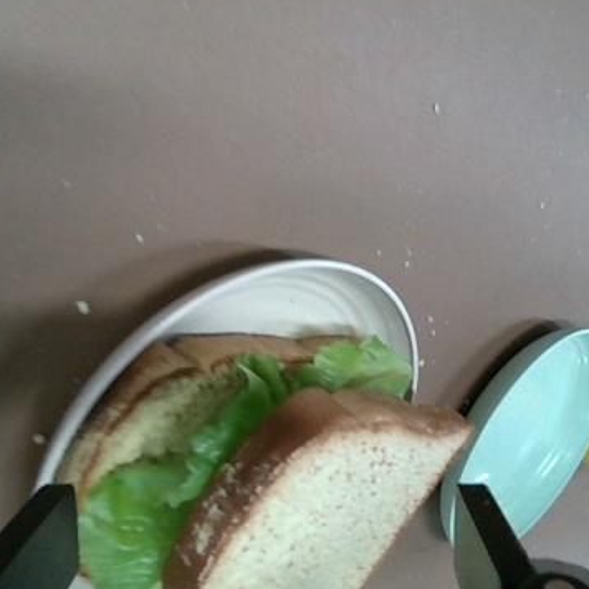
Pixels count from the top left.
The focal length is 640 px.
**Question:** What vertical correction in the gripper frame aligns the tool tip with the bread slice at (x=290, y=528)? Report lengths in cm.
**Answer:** down 4

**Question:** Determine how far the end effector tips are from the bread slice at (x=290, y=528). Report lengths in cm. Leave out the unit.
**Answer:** 7

